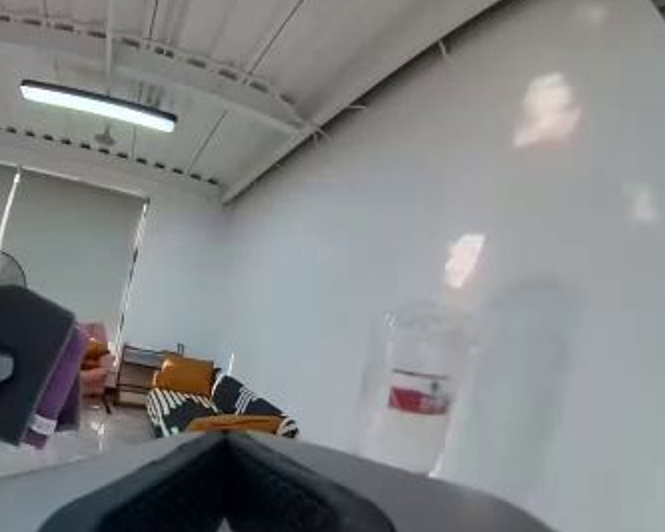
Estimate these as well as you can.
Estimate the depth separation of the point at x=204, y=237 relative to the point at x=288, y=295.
1.29 meters
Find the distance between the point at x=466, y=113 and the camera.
1.35 meters
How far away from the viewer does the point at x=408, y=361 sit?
0.77 meters
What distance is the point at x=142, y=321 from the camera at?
2.89 meters
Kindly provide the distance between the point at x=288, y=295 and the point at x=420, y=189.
1.17 meters
